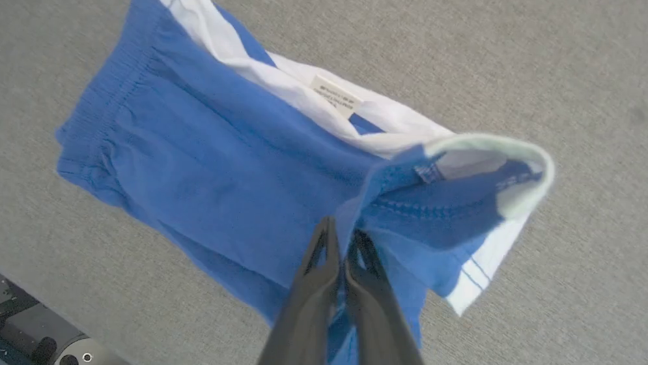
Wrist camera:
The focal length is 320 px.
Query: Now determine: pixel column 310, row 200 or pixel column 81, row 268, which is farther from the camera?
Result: Pixel column 81, row 268
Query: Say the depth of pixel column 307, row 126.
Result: Roughly 168 mm
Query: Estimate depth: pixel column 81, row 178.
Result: Roughly 174 mm
